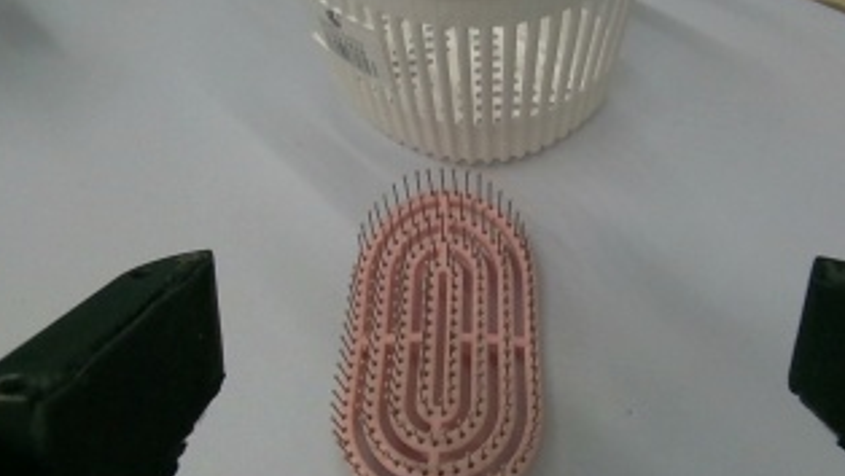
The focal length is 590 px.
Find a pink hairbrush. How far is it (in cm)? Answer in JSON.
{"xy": [437, 420], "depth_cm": 19.4}
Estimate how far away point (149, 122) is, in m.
0.299
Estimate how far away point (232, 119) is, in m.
0.295
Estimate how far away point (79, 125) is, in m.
0.302
